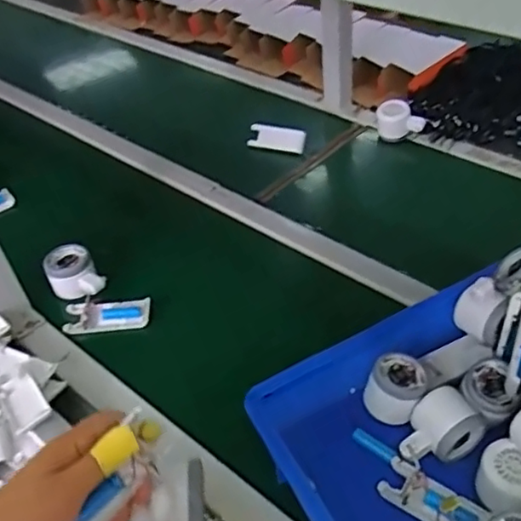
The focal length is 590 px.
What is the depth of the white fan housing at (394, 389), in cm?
61.6
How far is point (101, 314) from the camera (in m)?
0.75
